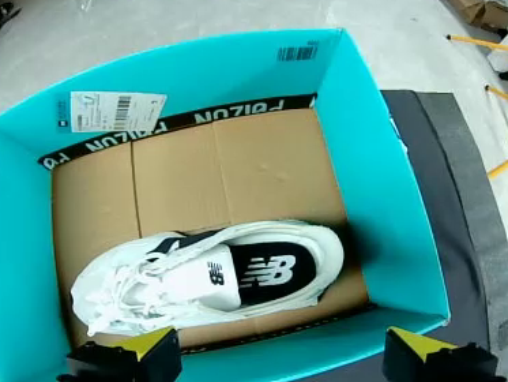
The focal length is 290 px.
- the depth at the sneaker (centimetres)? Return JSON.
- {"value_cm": 27.9}
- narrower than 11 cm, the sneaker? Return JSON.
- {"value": true}
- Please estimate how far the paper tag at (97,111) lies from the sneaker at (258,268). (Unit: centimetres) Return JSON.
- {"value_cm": 24.7}
